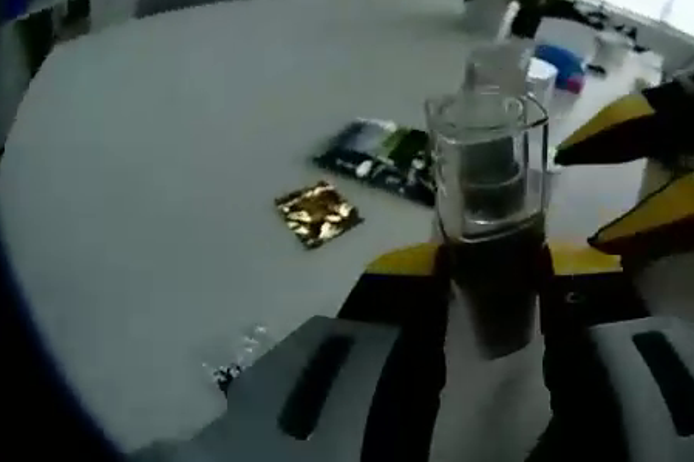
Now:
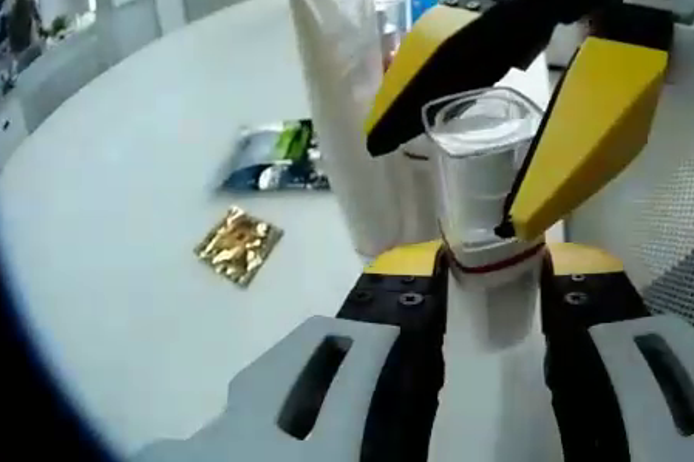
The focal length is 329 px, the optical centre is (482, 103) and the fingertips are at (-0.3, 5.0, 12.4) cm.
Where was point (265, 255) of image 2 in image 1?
[340, 231]
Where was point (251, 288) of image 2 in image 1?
[316, 252]
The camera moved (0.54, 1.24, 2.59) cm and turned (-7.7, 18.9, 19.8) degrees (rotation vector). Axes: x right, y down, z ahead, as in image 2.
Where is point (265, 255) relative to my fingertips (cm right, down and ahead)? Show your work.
Match in image 1: (340, 231)
Lens distortion: too large to triangulate
Depth by eye ≈ 18.3 cm
Right of the camera ≈ -16.0 cm
Down from the camera ≈ 11.2 cm
Offset = (right, down, depth) − fingertips = (-16.0, 11.2, 18.3) − (-0.3, 5.0, 12.4) = (-15.7, 6.2, 5.9) cm
Between the fingers? no
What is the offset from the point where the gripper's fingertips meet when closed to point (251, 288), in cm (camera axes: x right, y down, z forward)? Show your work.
Match in image 1: (316, 252)
Lens distortion: too large to triangulate
Depth by eye ≈ 15.7 cm
Right of the camera ≈ -16.0 cm
Down from the camera ≈ 12.7 cm
Offset = (right, down, depth) − fingertips = (-16.0, 12.7, 15.7) − (-0.3, 5.0, 12.4) = (-15.7, 7.7, 3.3) cm
Between the fingers? no
